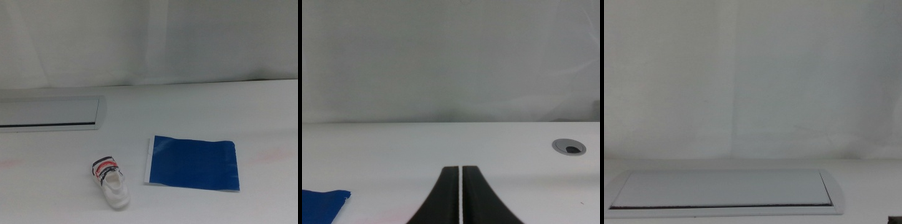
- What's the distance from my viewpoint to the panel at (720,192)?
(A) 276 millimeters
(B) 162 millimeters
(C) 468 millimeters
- (C) 468 millimeters
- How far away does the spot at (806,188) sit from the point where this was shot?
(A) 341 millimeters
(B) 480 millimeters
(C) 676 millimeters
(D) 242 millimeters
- (B) 480 millimeters
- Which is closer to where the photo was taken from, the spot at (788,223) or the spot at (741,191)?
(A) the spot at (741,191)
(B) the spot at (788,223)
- (B) the spot at (788,223)
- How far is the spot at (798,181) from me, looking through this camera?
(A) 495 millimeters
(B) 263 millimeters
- (A) 495 millimeters
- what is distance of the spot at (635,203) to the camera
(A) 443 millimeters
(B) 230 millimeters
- (A) 443 millimeters
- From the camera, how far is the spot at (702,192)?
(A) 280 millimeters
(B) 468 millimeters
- (B) 468 millimeters
